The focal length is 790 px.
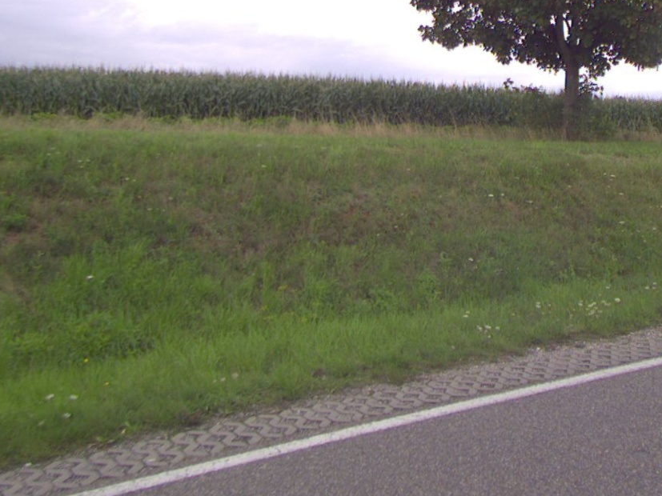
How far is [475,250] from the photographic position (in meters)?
8.44

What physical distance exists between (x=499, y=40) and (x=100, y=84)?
45.2ft

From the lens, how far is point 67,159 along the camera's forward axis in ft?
26.3

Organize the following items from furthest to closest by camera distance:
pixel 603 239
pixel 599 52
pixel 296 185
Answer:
pixel 599 52 → pixel 603 239 → pixel 296 185

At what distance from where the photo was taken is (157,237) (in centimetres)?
740

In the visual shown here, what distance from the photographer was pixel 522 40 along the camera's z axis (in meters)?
18.5

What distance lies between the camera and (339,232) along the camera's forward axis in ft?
26.9

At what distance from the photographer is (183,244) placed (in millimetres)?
7459

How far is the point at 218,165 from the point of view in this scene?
843cm

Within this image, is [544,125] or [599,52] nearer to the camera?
[599,52]

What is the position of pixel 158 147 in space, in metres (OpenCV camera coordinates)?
(-1.79, -1.02, 8.55)

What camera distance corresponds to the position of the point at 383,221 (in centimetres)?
853

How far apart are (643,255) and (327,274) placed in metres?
3.90

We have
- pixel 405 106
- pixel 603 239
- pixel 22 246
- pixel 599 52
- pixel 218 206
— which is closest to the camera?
pixel 22 246

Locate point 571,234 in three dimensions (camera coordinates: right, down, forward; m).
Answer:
(2.84, -0.14, 9.16)

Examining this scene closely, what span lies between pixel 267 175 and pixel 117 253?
6.65 feet

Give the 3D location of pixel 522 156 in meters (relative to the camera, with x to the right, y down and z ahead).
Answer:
(2.56, -1.17, 10.40)

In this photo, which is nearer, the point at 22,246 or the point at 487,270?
the point at 22,246

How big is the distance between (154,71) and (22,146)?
2038cm

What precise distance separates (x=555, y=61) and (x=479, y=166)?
10778 millimetres

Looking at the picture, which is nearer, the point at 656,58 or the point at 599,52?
the point at 599,52

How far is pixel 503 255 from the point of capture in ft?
27.6

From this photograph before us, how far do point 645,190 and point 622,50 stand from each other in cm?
775
